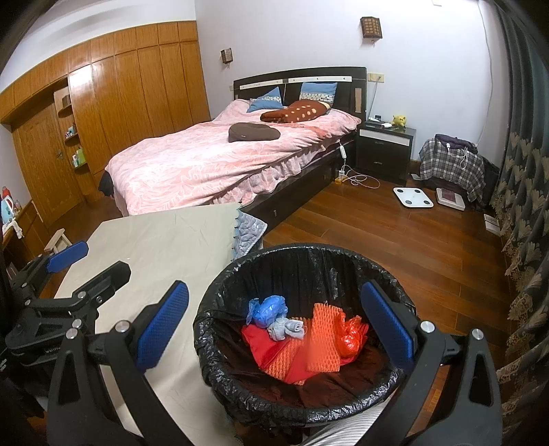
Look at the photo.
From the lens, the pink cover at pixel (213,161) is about 946 mm away.
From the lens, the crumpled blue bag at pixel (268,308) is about 370 mm away.
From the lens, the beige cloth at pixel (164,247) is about 480 mm away.
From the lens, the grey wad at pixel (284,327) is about 375 mm away.
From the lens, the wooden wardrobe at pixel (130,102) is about 2184 mm away.
